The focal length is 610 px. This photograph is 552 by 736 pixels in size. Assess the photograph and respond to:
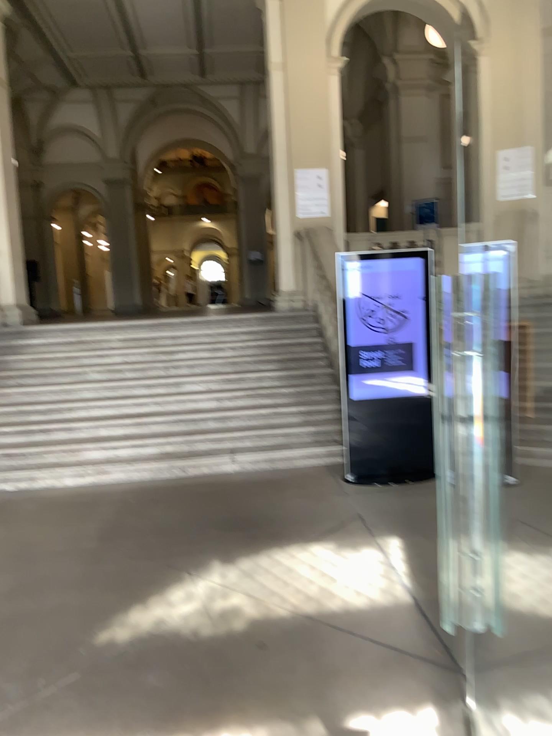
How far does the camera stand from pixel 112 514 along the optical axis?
4.45 m

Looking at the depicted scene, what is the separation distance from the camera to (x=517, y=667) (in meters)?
2.44

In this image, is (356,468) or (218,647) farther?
(356,468)

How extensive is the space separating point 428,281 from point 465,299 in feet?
10.0

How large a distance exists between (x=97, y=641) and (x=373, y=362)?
2.97 meters

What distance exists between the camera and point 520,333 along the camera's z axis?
4.57 m

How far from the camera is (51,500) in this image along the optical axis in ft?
15.7

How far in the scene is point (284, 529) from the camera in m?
4.00

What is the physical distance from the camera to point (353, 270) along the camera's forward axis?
193 inches

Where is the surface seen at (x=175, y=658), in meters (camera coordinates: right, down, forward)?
(-0.42, 1.26, 2.60)

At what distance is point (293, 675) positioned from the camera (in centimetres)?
244

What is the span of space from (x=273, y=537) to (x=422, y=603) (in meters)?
1.19

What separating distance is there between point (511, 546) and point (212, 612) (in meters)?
1.78

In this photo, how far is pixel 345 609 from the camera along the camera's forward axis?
293 centimetres

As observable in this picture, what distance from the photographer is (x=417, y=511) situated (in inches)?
163

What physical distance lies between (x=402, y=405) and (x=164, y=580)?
2370 millimetres

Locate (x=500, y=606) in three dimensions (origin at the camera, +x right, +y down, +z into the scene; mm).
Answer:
(1002, 1096, 2729)

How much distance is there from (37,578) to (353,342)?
2813mm

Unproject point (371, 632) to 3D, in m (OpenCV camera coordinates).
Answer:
(0.43, 1.21, 2.72)
